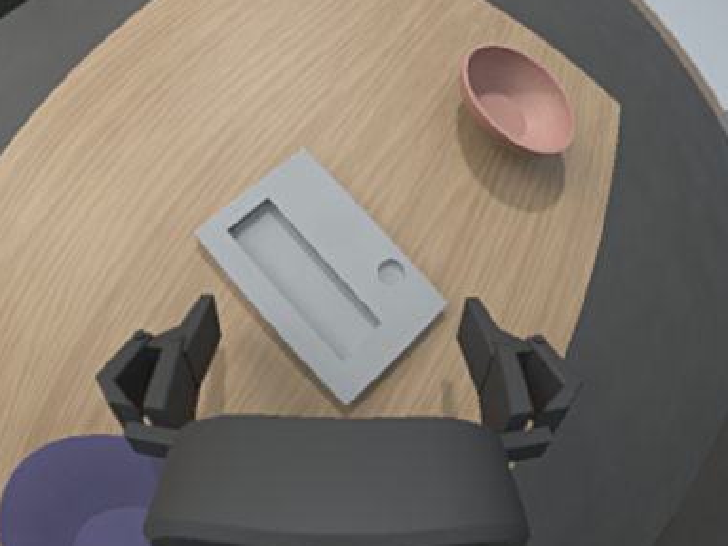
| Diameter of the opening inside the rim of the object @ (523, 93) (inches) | 3.3 |
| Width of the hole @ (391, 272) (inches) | 0.6 |
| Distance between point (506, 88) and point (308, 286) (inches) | 7.9 |
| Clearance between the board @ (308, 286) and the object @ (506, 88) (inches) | 3.5 |
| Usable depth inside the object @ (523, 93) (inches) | 1.1 |
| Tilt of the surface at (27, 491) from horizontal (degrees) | 23 |
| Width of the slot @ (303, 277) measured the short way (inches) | 1.1 |
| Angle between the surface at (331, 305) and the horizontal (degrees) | 0 |
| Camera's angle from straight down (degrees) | 16 |
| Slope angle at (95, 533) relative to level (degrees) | 0 |
